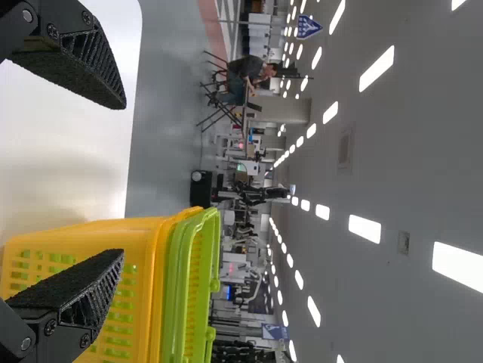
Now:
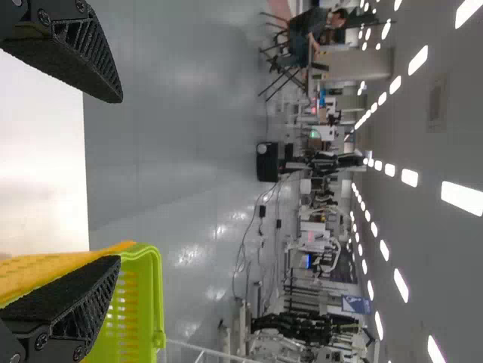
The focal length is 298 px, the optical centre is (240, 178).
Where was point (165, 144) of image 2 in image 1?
hidden
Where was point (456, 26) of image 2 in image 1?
[360, 90]
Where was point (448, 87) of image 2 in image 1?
[354, 137]
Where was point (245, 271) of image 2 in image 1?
hidden
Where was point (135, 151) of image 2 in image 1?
hidden
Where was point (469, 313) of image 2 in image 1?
[369, 328]
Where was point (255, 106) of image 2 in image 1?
[193, 135]
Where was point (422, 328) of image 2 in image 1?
[331, 350]
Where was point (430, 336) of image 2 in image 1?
[339, 355]
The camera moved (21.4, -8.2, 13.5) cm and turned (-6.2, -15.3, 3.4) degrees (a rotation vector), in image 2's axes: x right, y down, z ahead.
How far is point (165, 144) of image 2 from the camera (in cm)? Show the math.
Match in image 1: hidden, so can't triangulate
Depth by eye ≈ 207.1 cm
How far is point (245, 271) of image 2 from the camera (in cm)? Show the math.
Match in image 1: hidden, so can't triangulate
Depth by eye ≈ 412.8 cm
